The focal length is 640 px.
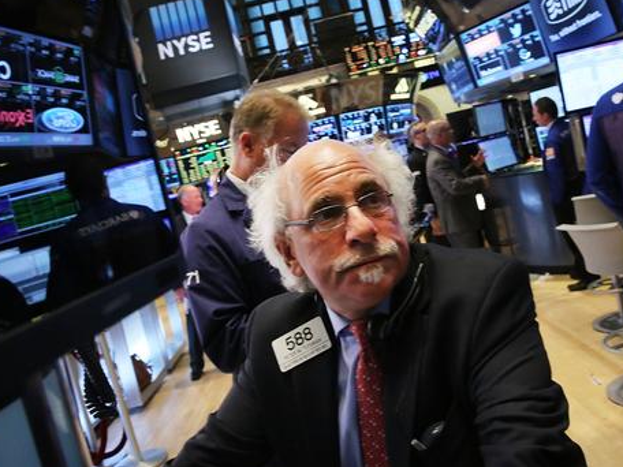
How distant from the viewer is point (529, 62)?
21.6ft

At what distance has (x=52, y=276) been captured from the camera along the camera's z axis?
0.81 metres

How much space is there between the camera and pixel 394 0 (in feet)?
73.6

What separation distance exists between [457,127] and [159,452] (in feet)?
21.6

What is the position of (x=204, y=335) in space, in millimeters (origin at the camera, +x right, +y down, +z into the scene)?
(-334, 318, 2021)

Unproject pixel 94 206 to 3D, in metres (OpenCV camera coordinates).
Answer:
(-0.31, -0.04, 0.94)

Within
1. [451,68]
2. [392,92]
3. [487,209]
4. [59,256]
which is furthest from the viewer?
[392,92]

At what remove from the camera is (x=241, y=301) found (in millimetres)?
2003

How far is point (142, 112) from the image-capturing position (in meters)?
1.21

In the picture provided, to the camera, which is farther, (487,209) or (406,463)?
(487,209)

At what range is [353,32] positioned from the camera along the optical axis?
1492 centimetres

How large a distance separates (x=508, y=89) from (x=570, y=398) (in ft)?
17.6

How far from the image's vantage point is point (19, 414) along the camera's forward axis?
178cm

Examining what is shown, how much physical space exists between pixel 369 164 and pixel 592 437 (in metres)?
2.58

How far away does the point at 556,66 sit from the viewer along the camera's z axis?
540cm

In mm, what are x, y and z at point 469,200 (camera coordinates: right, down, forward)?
(1698, -360, 6830)

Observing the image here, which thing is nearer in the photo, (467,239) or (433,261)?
(433,261)

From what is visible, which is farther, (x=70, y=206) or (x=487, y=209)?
(x=487, y=209)

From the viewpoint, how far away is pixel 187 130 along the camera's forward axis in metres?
12.2

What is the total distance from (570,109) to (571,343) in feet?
6.64

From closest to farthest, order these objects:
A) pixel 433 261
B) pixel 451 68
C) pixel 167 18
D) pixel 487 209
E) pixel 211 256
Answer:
1. pixel 433 261
2. pixel 211 256
3. pixel 167 18
4. pixel 487 209
5. pixel 451 68

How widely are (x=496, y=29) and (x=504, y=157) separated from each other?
160cm

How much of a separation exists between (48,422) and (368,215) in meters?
0.77
